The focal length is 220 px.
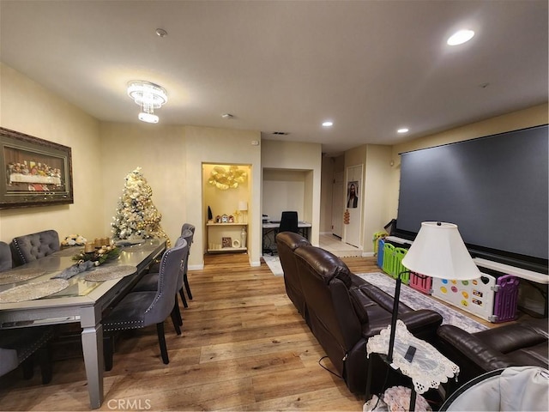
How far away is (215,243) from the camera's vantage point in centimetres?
547

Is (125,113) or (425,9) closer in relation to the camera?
(425,9)

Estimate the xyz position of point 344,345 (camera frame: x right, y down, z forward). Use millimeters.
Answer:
(506, 1009, 1572)

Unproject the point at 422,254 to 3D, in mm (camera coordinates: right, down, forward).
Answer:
(807, 264, 1184)

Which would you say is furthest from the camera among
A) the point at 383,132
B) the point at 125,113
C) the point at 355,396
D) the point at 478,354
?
the point at 383,132

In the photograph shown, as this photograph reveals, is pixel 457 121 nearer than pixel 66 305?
No

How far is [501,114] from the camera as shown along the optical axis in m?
3.18

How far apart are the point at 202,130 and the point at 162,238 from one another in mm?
2055

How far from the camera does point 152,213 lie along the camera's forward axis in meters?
3.51

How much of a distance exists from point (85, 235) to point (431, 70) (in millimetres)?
4986

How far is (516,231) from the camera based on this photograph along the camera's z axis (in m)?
2.80

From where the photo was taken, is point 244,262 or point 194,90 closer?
point 194,90

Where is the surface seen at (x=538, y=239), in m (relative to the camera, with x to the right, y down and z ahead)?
(3.17, 0.41, 2.61)

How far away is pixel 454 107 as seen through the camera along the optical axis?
296 centimetres

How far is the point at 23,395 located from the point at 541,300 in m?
5.49

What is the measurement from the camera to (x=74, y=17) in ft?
4.95

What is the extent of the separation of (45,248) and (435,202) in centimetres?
567

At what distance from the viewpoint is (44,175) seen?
2553 millimetres

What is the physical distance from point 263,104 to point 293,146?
2.25 meters

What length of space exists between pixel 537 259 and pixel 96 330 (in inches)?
179

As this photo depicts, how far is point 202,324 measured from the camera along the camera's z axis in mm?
2568

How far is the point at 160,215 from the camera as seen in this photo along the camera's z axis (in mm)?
3654

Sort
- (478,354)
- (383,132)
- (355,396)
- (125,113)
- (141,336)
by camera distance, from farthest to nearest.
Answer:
(383,132)
(125,113)
(141,336)
(355,396)
(478,354)
